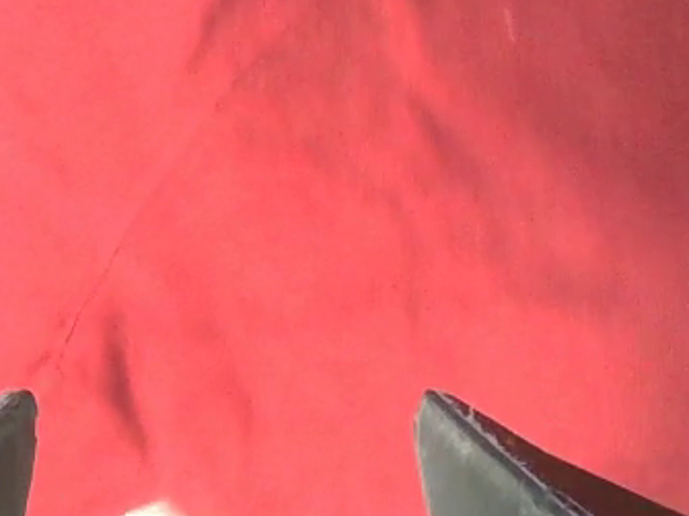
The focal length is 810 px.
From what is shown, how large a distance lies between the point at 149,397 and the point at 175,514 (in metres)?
0.049

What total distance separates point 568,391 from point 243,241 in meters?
0.099

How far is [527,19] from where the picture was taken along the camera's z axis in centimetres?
20.1

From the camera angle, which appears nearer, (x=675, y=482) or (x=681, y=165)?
(x=681, y=165)

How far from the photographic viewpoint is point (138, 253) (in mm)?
252

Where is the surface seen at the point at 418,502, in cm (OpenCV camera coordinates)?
(2.2, 7.4, 24.4)

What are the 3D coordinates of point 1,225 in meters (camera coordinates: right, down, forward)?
(-0.120, -0.012, 0.269)

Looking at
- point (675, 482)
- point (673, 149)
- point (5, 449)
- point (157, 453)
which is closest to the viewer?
point (5, 449)

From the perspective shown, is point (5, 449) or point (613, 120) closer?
point (5, 449)

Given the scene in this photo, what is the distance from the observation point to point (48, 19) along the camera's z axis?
0.754 feet

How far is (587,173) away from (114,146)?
13.1 centimetres

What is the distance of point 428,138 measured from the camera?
0.215 m

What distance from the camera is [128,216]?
9.69 inches

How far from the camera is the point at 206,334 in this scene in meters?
0.252

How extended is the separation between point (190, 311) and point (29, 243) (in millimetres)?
66

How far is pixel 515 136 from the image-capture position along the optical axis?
0.209 meters

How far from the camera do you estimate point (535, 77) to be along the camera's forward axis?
0.669 feet

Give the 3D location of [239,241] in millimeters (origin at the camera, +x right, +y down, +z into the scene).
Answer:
(-31, -5, 236)

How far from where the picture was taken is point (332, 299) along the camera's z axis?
238 mm

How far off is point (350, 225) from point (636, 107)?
7.6 cm

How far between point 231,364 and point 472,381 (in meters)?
0.074

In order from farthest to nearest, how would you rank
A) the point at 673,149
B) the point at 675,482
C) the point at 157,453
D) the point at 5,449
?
the point at 157,453
the point at 675,482
the point at 673,149
the point at 5,449

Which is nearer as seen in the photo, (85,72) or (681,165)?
(681,165)
